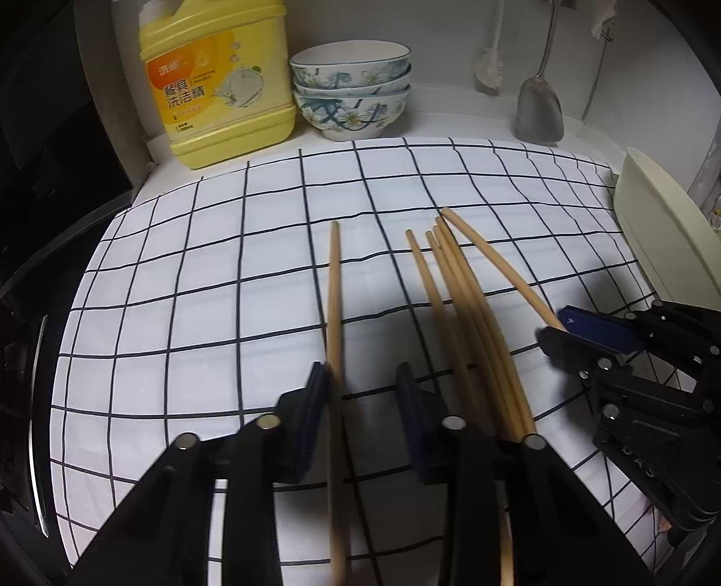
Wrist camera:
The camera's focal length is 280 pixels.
The spot at pixel <579, 175> sits 236 millimeters from the camera.
The range from the camera to the spot at pixel <158, 410> is 114 millimeters.
The photo places the spot at pixel <200, 182> at a depth of 200 millimeters.
